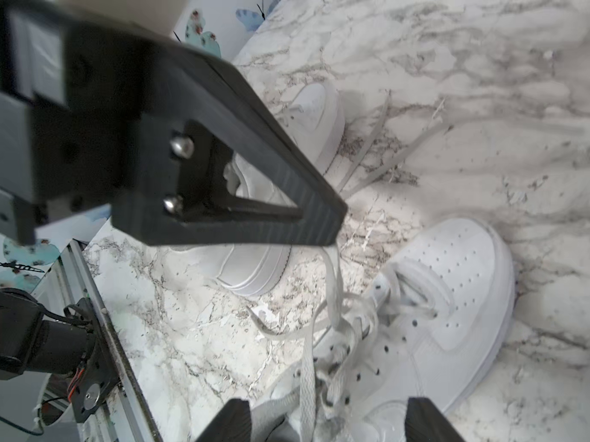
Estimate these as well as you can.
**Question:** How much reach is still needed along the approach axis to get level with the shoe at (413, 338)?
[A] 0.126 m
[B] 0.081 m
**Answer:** [B]

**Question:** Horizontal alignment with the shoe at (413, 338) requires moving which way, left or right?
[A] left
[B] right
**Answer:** [B]

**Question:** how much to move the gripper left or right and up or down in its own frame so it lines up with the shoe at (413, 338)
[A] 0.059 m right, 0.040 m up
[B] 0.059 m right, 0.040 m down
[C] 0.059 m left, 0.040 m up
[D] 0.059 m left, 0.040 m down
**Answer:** [B]

